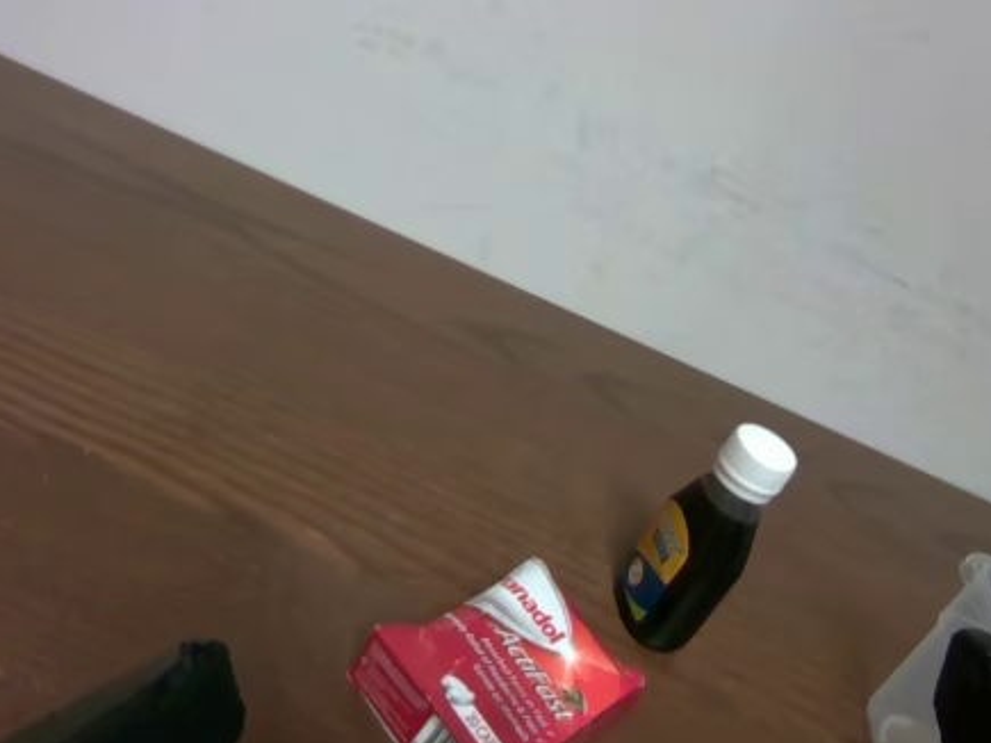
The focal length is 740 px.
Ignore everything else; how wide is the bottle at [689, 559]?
4.1 centimetres
